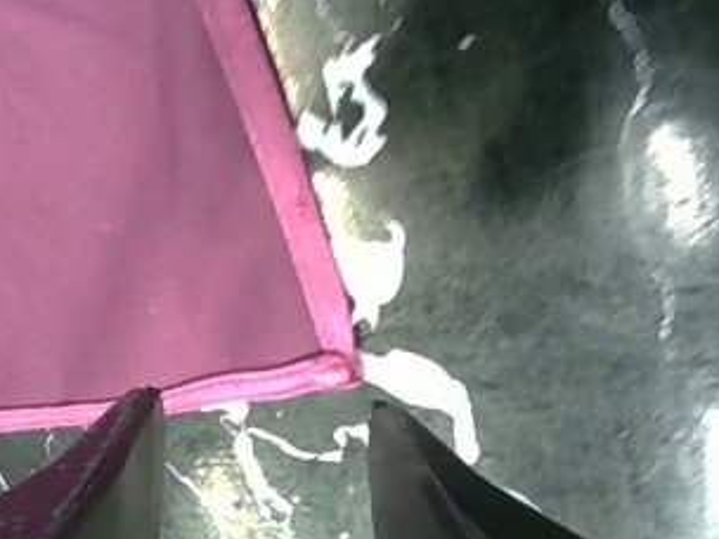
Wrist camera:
The camera is separated from the surface at (x=121, y=36) by 16.7 centimetres.
Looking at the surface at (x=332, y=429) and the surface at (x=237, y=48), what sits nearer the lens is the surface at (x=237, y=48).
The z-distance from the camera to the surface at (x=578, y=507) is 20.5 centimetres.
The distance between the lens and the surface at (x=280, y=313) is 19.3 centimetres.
As for the surface at (x=138, y=417) and the surface at (x=228, y=476), the farther away is the surface at (x=228, y=476).
The surface at (x=280, y=313) and the surface at (x=237, y=48) are 5.6 centimetres apart.
Measured in 3D, the distance from the surface at (x=578, y=507) to the surface at (x=332, y=429) is 5.6 centimetres.
